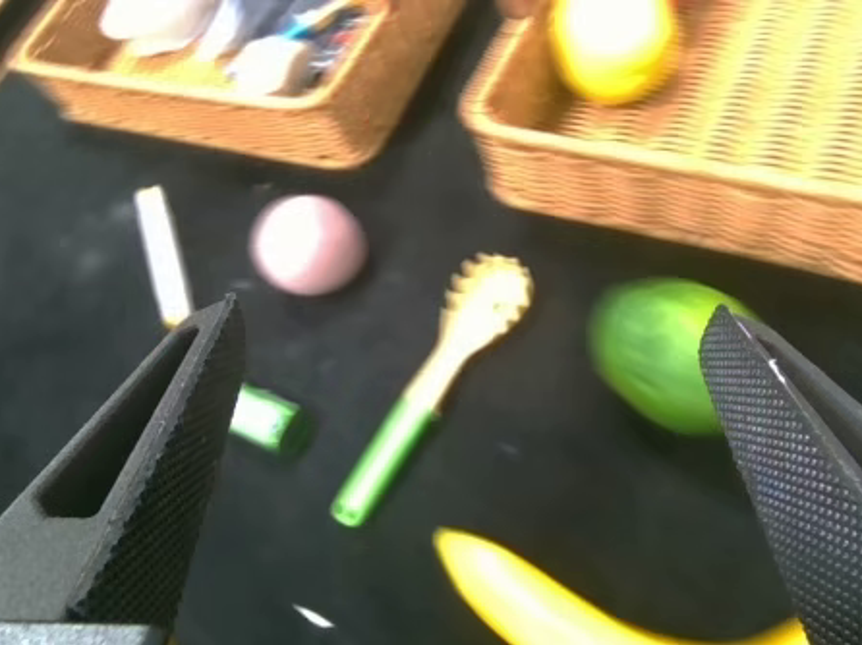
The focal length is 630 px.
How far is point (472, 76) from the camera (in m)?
0.462
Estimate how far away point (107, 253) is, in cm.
52.6
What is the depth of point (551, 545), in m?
0.304
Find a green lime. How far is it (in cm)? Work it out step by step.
Location: (652, 315)
Edges: (644, 414), (683, 281)
Size in pixels = sqrt((683 - 644)^2 + (414 - 281)^2) = 139 px
True size: about 6.3 cm
Distance = focal length * true size / size in pixels = 630 * 6.3 / 139 = 28.6 cm
